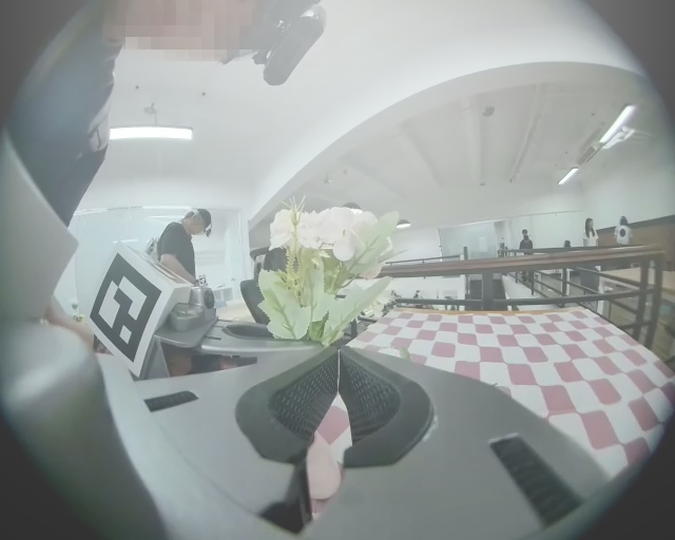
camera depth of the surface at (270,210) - 2.7 metres
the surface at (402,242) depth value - 6.8 metres
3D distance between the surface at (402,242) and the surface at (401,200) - 1.8 metres
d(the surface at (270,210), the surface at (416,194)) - 5.4 metres
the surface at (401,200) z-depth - 5.9 metres
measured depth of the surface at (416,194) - 5.5 metres
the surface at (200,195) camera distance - 2.4 metres
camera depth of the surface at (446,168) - 3.7 metres
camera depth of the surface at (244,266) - 2.9 metres
